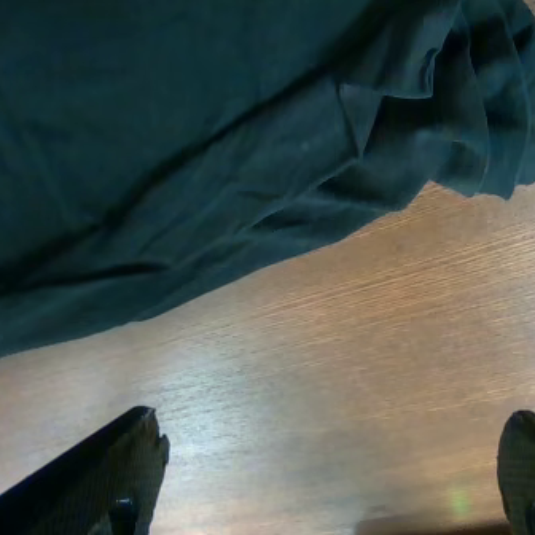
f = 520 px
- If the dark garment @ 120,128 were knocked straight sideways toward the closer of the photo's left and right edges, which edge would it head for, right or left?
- Left
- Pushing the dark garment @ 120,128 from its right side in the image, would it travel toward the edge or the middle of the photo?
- The edge
